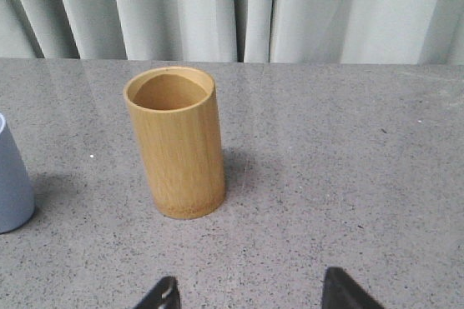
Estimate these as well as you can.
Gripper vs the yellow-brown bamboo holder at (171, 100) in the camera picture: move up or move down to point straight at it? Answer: up
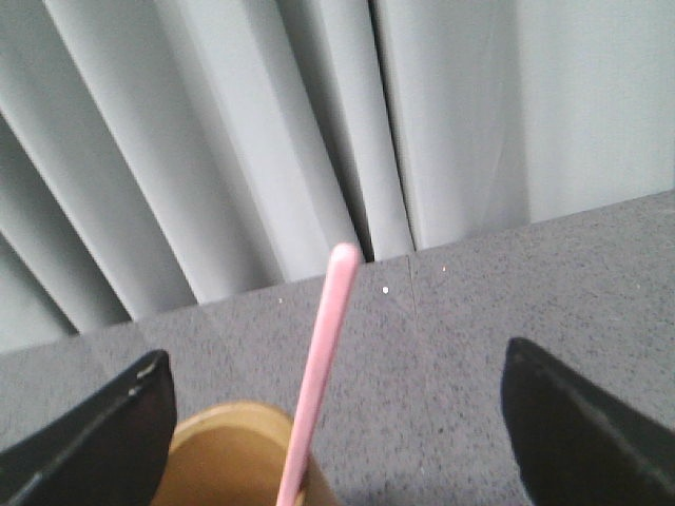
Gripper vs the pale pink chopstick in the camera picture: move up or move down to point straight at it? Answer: up
